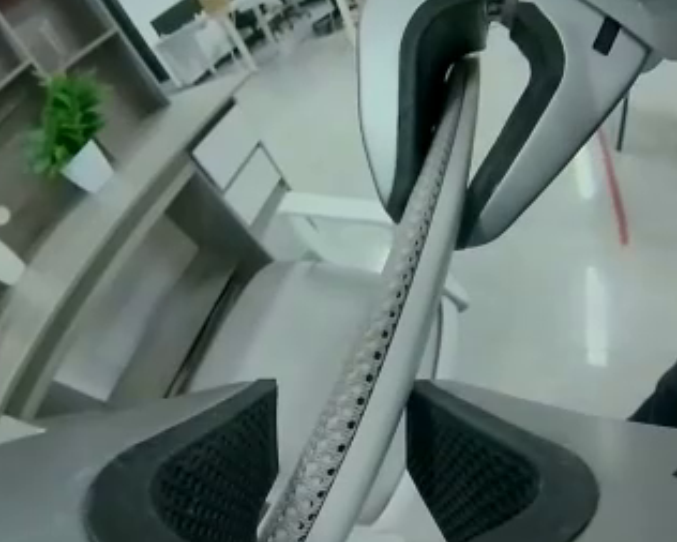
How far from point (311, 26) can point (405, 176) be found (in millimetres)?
4312

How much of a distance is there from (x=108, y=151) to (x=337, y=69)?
2.07 m

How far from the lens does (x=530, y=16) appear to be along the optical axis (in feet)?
0.26

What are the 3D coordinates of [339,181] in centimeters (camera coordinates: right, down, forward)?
(0.6, -43.4, 152.0)

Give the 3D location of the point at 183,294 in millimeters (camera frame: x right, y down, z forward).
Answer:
(-495, 84, 983)

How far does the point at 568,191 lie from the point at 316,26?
3.51 meters

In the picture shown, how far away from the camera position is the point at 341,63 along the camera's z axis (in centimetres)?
232.6

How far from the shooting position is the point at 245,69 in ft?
9.80

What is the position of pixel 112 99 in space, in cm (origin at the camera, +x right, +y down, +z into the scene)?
(-67.1, -48.8, 75.3)

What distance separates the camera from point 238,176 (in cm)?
79.9

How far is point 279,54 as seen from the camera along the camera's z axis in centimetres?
300.3

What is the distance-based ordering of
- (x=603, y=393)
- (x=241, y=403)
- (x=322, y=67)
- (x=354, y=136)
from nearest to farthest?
(x=241, y=403) → (x=603, y=393) → (x=354, y=136) → (x=322, y=67)

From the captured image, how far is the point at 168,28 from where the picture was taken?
2.66 metres

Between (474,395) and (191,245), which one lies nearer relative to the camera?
(474,395)

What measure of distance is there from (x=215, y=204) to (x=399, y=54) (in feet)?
2.53

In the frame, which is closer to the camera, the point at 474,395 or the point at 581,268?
the point at 474,395

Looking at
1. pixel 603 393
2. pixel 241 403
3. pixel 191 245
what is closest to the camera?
pixel 241 403

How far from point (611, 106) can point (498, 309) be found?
3.001ft

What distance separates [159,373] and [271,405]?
3.106ft

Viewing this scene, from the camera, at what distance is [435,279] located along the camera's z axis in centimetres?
8.7

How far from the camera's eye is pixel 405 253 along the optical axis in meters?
0.09

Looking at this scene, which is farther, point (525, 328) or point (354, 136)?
point (354, 136)

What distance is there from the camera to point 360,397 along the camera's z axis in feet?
0.25
